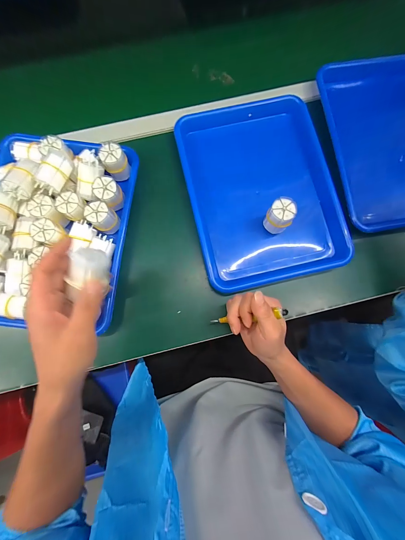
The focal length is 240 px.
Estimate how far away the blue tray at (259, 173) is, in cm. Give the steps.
Edge pixels: (241, 104), (283, 281)
Real span ≈ 32.9 cm
Apparent span = √((283 - 241)² + (281 - 104)²) = 182 px
Distance = focal length · real span / apparent span = 240 · 32.9 / 182 = 43.4 cm
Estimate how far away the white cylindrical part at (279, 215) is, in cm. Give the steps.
Edge pixels: (291, 198), (269, 233)
Real span ≈ 6.8 cm
Apparent span = √((291 - 269)² + (233 - 198)²) = 41 px
Distance = focal length · real span / apparent span = 240 · 6.8 / 41 = 39.8 cm
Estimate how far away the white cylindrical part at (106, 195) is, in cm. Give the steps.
Edge pixels: (109, 176), (109, 207)
Real span ≈ 5.1 cm
Apparent span = 207 - 176 = 31 px
Distance = focal length · real span / apparent span = 240 · 5.1 / 31 = 39.5 cm
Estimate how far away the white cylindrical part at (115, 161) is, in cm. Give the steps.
Edge pixels: (105, 143), (124, 181)
Real span ≈ 7.2 cm
Apparent span = √((124 - 105)² + (181 - 143)²) = 42 px
Distance = focal length · real span / apparent span = 240 · 7.2 / 42 = 41.1 cm
